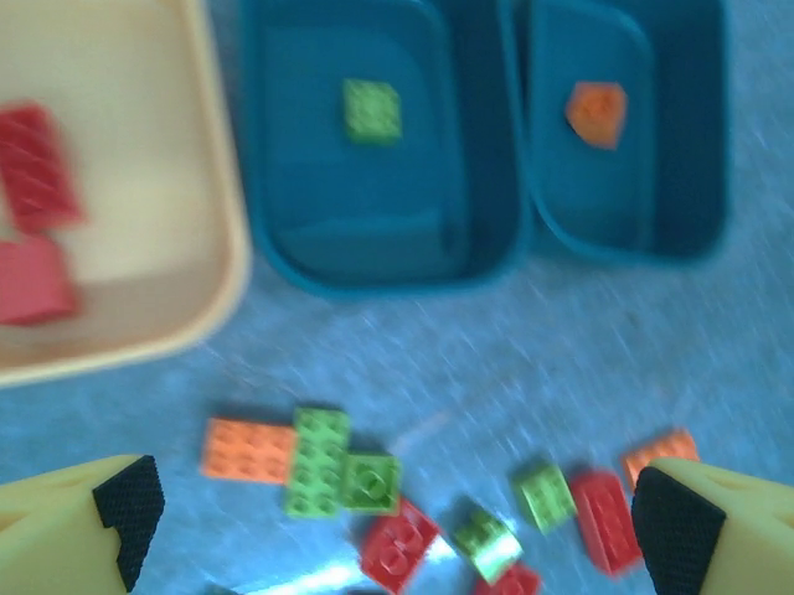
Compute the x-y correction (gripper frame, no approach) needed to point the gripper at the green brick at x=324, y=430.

In the gripper frame, pointing the fingers straight at the green brick at x=324, y=430 calls for a shift of 4.5 cm to the left and 13.3 cm down.

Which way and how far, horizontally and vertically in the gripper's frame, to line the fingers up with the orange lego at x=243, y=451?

The sideways and vertical offset from the gripper's axis to the orange lego at x=243, y=451 is 8.8 cm to the left and 12.8 cm down.

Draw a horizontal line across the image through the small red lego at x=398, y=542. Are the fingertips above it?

Yes.

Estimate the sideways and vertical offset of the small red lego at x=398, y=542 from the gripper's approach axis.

You'd move 0.2 cm to the right and 19.0 cm down.

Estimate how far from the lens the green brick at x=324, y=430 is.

Its depth is about 30.1 cm.

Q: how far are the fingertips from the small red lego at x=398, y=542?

Roughly 23.2 cm.

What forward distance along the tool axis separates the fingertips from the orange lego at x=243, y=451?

About 14.2 cm along the axis.

